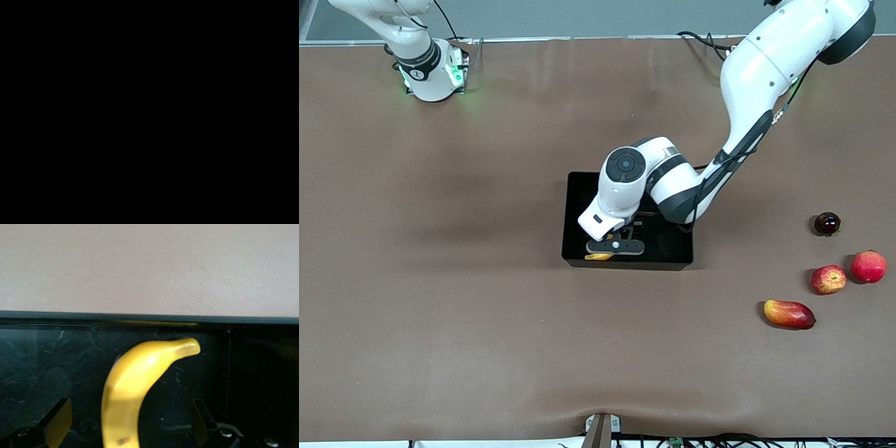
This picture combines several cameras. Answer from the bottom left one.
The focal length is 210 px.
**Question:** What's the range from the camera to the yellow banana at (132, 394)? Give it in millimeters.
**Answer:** Approximately 175 mm

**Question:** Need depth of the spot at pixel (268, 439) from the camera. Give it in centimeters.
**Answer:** Approximately 10 cm

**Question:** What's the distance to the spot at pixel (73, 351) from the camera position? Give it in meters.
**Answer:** Approximately 0.20 m

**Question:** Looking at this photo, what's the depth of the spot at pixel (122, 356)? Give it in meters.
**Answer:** Approximately 0.19 m

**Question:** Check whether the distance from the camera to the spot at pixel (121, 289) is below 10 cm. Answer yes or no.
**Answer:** No

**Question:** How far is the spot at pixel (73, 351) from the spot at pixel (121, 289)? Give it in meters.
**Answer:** Approximately 0.08 m

